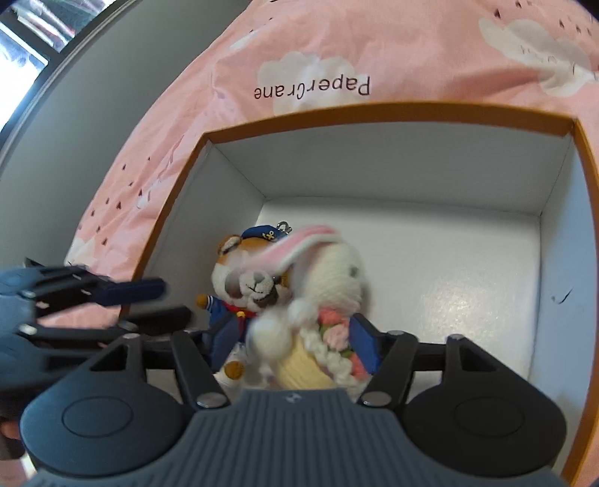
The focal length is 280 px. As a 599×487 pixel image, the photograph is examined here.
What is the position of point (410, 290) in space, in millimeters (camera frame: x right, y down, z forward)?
(94, 30, 214)

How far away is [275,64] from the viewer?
0.319 meters

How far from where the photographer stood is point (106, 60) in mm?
839

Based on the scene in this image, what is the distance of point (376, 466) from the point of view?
0.121 ft

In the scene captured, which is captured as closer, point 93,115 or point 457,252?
point 457,252

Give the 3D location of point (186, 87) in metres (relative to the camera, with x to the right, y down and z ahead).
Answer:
(-0.235, -0.359, 0.501)

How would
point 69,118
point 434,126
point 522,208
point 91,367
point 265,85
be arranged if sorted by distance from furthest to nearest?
1. point 69,118
2. point 265,85
3. point 522,208
4. point 434,126
5. point 91,367

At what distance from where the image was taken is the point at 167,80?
3.711 ft

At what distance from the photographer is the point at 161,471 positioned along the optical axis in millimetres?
34

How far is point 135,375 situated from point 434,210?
0.782ft

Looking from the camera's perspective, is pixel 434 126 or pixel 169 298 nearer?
pixel 434 126

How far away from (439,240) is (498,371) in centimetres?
17.3

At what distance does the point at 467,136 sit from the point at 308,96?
8.94 inches

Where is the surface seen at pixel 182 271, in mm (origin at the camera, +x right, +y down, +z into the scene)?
(-99, 16, 235)

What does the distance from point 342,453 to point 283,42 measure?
416mm

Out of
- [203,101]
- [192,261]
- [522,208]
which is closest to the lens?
[522,208]

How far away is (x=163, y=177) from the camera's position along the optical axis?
1.183ft

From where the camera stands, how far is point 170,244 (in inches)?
8.81

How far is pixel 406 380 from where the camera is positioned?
2.56 inches

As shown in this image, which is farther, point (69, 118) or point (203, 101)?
point (69, 118)

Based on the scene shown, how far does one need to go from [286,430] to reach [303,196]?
10.26 inches

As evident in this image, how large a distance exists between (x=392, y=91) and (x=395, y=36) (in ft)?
0.259

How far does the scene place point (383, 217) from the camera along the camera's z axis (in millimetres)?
245
